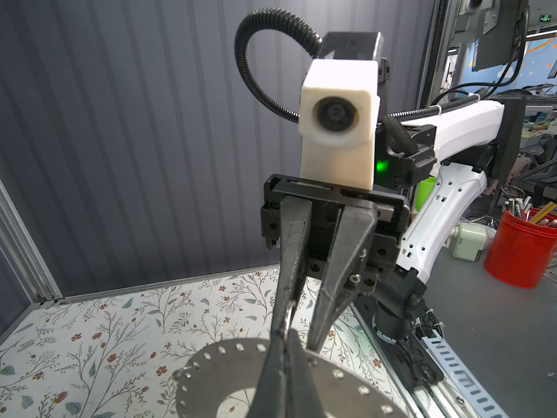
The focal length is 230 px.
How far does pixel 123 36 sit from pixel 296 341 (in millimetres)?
593

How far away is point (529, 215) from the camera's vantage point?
562 millimetres

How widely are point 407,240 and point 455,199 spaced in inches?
3.83

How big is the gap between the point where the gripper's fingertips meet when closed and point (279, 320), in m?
0.017

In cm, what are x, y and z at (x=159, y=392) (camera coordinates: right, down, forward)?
(-19.2, 27.9, 38.5)

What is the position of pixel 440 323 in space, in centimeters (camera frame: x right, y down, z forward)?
(32.9, 21.7, 46.6)

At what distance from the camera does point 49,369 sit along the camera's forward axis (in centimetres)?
42.8

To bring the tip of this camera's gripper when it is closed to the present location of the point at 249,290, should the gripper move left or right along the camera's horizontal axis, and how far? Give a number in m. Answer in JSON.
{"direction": "left", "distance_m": 0.072}

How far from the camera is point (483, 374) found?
0.386m

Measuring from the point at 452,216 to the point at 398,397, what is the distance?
0.283 metres

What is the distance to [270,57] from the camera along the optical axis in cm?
51.2

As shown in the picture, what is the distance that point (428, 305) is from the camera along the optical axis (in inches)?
20.21

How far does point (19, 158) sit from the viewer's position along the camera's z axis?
50.1 cm

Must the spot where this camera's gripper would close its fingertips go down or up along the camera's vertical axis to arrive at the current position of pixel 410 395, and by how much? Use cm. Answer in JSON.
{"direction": "down", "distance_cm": 22.4}

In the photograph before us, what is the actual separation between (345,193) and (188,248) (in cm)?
57.9

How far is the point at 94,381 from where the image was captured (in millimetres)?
406

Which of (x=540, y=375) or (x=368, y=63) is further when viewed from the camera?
(x=540, y=375)

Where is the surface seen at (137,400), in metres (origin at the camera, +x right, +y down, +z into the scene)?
(-0.223, 0.283, 0.377)

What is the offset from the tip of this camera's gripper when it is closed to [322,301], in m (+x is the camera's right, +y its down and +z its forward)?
(0.021, -0.007, 0.024)

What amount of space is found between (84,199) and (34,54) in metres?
0.269

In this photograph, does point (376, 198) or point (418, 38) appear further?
point (418, 38)

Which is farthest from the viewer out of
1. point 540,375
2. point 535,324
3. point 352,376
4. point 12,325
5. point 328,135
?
point 12,325

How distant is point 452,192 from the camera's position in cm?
37.7

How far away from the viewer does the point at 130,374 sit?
16.23 inches

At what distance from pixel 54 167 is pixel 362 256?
0.663m

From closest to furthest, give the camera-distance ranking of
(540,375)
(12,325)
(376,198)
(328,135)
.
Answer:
(328,135) → (376,198) → (540,375) → (12,325)
